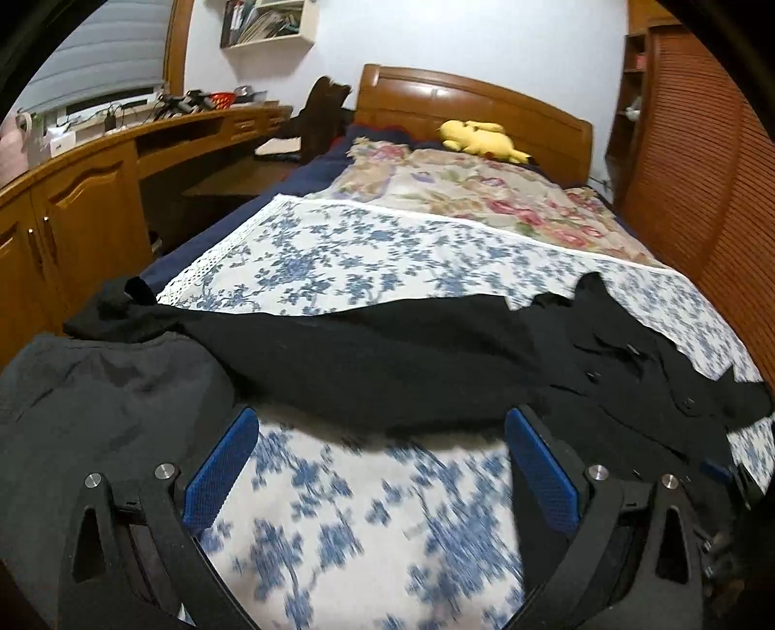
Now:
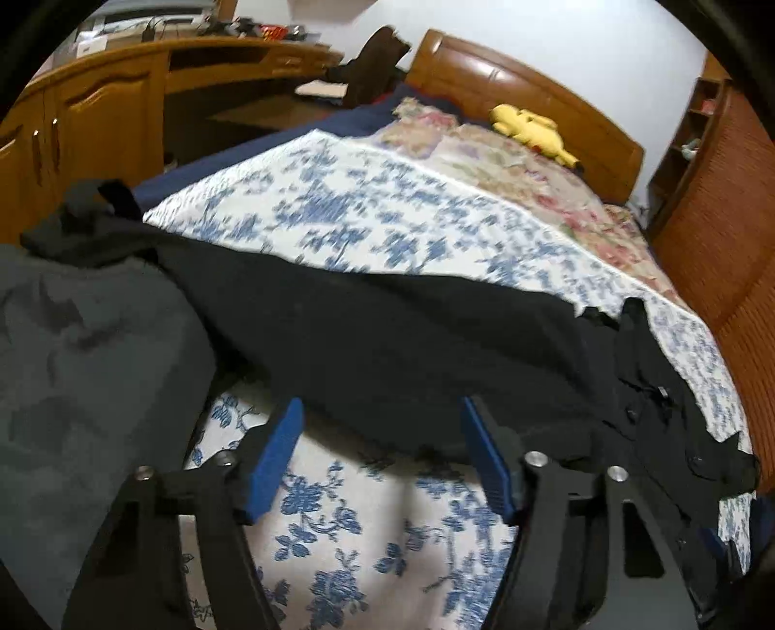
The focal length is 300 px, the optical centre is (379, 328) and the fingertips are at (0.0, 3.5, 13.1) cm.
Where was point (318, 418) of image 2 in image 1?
[308, 417]
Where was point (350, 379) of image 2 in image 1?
[323, 387]
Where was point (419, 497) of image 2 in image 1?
[391, 464]
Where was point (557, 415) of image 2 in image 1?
[494, 387]
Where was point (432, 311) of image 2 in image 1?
[384, 329]
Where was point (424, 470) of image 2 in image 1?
[390, 443]
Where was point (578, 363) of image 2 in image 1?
[514, 343]
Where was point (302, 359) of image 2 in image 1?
[289, 378]
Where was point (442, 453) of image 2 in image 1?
[405, 428]
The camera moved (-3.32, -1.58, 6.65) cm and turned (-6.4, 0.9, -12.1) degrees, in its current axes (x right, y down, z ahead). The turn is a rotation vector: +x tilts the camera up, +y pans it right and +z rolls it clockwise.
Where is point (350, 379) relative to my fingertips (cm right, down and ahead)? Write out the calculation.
In image 1: (323, 387)
Lens distortion: small
With the camera's turn undone = (323, 387) rotated by (6.4, -0.9, 12.1) degrees = (311, 340)
Parallax in x = 311 − 350 = -39 px
Pixels from centre = 311 − 379 = -68 px
Depth = (focal length × move right − pixels from centre × move ahead) / parallax = (300 × (-3.32) − (-68) × 6.65) / (-39) = (-996 − (-452.2)) / (-39) = -543.8 / (-39) = 13.9 cm
Right of the camera = (x − centre x) × depth / focal length = (350 − 379) × 13.9 / 300 = -1.3 cm
Down from the camera = (y − centre y) × depth / focal length = (379 − 328) × 13.9 / 300 = 2.4 cm
From the fingertips = (right, down, depth) − fingertips = (-1.3, 2.4, 13.9) − (0.0, 3.5, 13.1) = (-1.3, -1.1, 0.8) cm
Between the fingers? maybe
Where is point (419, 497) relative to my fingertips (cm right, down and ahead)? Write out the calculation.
In image 1: (391, 464)
Lens distortion: too large to triangulate
Depth by eye ≈ 13.9 cm
Right of the camera ≈ 2.1 cm
Down from the camera ≈ 8.9 cm
From the fingertips = (right, down, depth) − fingertips = (2.1, 8.9, 13.9) − (0.0, 3.5, 13.1) = (2.1, 5.4, 0.8) cm
Between the fingers? no
